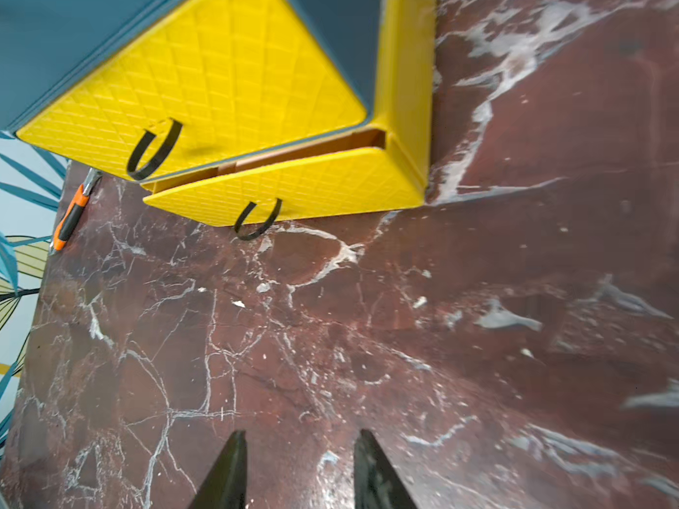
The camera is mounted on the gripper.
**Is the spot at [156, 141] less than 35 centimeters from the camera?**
Yes

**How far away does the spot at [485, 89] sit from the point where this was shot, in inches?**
7.8 inches

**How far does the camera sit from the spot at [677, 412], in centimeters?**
13.9 centimeters

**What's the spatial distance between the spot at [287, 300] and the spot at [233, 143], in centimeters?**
11.3 centimeters

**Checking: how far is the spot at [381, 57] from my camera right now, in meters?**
0.138 meters

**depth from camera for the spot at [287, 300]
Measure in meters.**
0.234 meters

